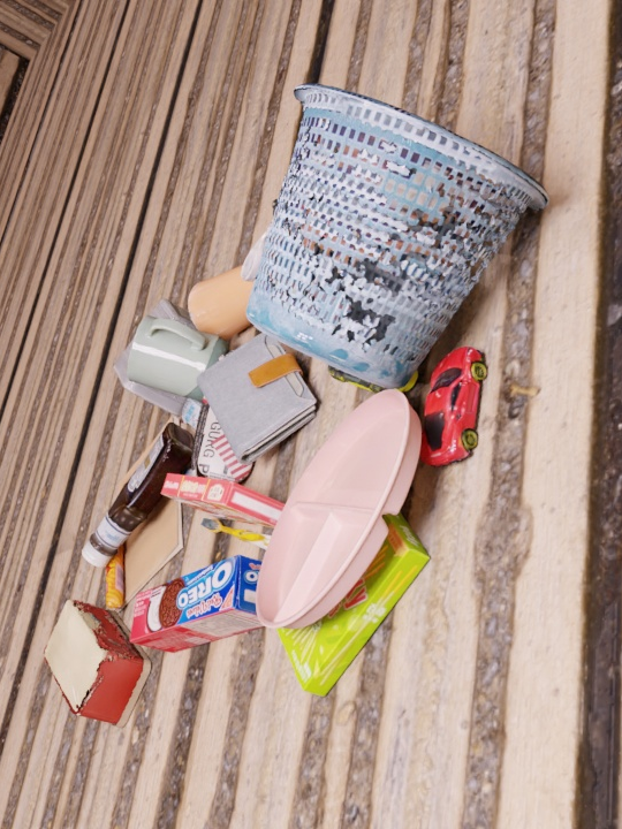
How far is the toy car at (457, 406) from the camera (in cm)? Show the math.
Opposite edges: (462, 346), (444, 466)
Real size: about 9.9 cm
Apparent size = sqrt((462 - 444)^2 + (466 - 346)^2) = 121 px
Focal length: about 1060 px
Distance from the camera = focal length * real size / apparent size = 1060 * 9.9 / 121 = 86.7 cm
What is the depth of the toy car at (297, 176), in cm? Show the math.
Opposite edges: (303, 136), (274, 216)
Real size: about 10.3 cm
Apparent size = sqrt((303 - 274)^2 + (216 - 136)^2) = 85 px
Distance from the camera = focal length * real size / apparent size = 1060 * 10.3 / 85 = 128.4 cm
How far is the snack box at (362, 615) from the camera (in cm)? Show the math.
Opposite edges: (419, 540), (293, 671)
Real size: about 15.3 cm
Apparent size = sqrt((419 - 293)^2 + (671 - 540)^2) = 182 px
Distance from the camera = focal length * real size / apparent size = 1060 * 15.3 / 182 = 89.1 cm
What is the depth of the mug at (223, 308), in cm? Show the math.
Opposite edges: (228, 270), (228, 340)
Real size: about 8.3 cm
Apparent size = 340 - 270 = 70 px
Distance from the camera = focal length * real size / apparent size = 1060 * 8.3 / 70 = 125.7 cm
